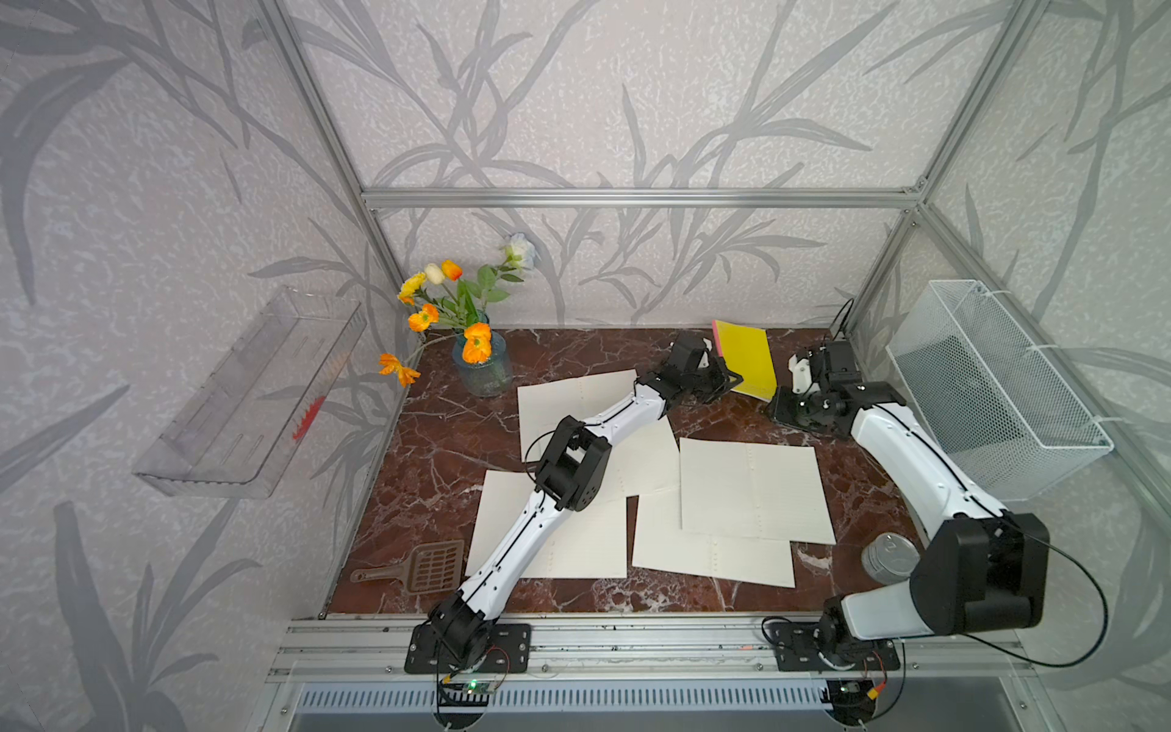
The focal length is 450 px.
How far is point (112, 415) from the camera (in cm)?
51.1
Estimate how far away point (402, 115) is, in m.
0.851
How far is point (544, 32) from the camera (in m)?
0.756
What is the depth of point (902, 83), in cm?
82.1
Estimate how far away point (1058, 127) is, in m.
0.692
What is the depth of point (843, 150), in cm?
91.0
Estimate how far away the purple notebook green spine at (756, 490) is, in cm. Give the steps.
Actual span: about 20.8 cm
Endpoints: (756, 442), (756, 538)
Apparent span = 538 - 442 = 96 px
Distance = focal length * actual span / apparent span = 450 * 20.8 / 96 = 97.5 cm
